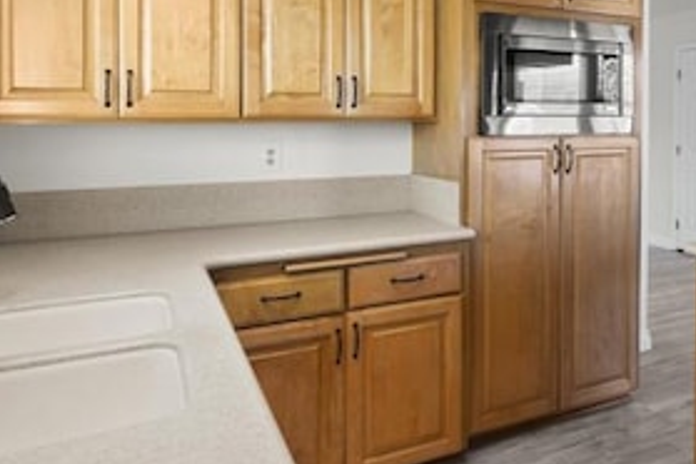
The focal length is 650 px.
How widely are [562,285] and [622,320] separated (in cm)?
40

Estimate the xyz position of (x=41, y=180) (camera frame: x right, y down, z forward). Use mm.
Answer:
(-1040, -215, 2661)

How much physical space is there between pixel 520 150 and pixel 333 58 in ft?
2.73

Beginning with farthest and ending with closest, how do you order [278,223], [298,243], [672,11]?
[672,11]
[278,223]
[298,243]

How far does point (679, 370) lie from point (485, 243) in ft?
5.09

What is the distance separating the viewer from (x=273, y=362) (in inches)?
92.2

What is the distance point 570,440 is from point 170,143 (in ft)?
6.59

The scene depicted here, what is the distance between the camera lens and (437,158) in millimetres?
2744

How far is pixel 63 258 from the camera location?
2346 millimetres

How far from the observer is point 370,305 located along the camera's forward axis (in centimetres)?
240

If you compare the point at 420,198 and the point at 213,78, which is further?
the point at 420,198

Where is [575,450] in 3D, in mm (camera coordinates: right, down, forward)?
(930, 877, 2639)

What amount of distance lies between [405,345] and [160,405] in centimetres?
127

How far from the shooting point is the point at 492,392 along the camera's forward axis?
269 centimetres

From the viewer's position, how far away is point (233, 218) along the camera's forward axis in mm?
2823

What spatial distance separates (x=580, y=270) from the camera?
8.97 ft

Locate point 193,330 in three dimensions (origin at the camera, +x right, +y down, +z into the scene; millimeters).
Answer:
(-291, 187, 1508)

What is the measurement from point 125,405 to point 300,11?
5.19 ft

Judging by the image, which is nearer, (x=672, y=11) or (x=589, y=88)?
(x=589, y=88)

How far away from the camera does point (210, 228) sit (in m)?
2.79

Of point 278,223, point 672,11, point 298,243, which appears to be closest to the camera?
point 298,243

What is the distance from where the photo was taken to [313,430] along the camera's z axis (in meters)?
2.43
